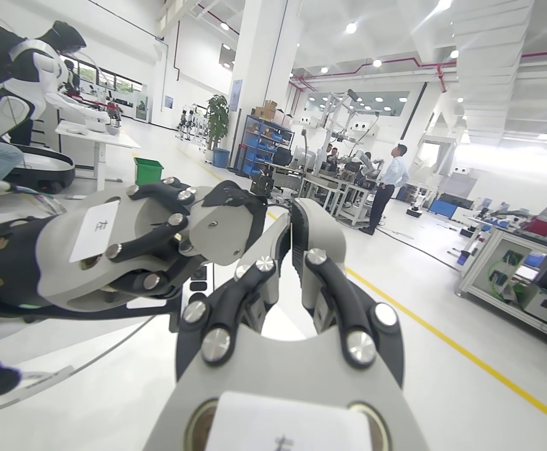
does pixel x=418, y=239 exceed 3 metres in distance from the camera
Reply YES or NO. YES
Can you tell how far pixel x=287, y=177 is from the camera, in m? approximately 4.392 metres
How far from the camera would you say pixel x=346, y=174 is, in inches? approximately 164.9 inches
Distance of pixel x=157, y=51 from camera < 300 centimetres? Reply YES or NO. NO
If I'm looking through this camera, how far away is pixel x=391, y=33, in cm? approximately 453.8 centimetres
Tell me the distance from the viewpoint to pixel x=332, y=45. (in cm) approximately 547.7 centimetres
